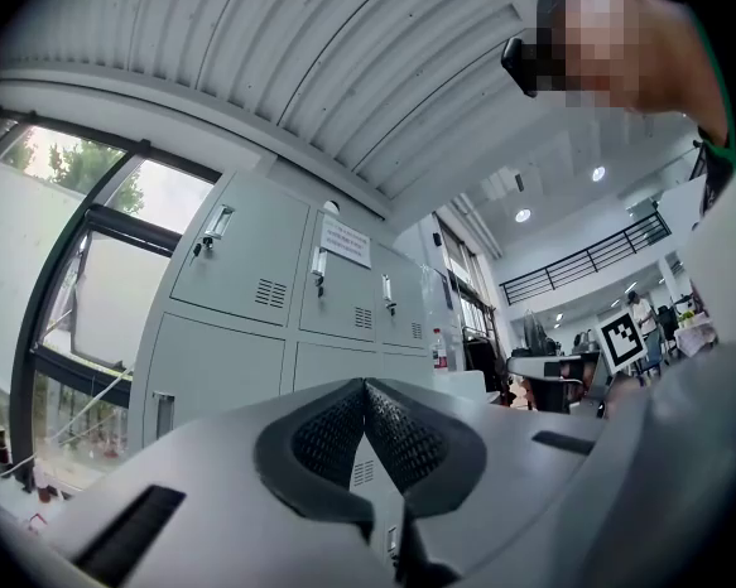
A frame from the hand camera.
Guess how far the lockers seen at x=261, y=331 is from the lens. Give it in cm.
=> Approximately 38.3 cm.
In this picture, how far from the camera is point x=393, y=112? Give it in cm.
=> About 106.0 cm.
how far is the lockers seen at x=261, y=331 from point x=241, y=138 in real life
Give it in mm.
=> It comes to 1457 mm.
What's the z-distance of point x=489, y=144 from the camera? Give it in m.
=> Roughly 1.060 m from the viewpoint.
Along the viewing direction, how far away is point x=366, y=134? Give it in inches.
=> It's about 47.8 in away.
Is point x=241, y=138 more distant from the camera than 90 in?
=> no
